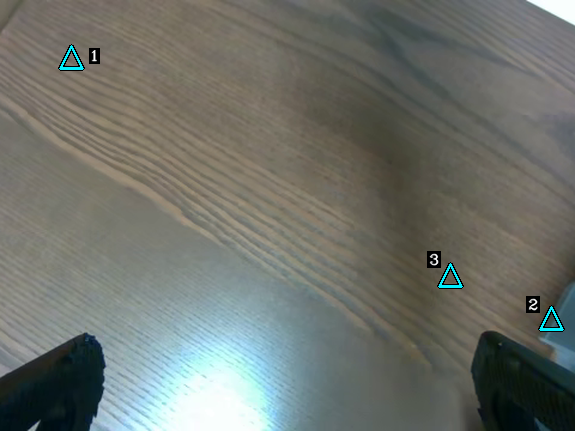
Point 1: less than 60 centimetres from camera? yes
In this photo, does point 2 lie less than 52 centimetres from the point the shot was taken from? yes
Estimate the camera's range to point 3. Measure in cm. It's about 35.3 centimetres away.
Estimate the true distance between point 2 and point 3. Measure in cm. Somewhere around 9.8 centimetres.
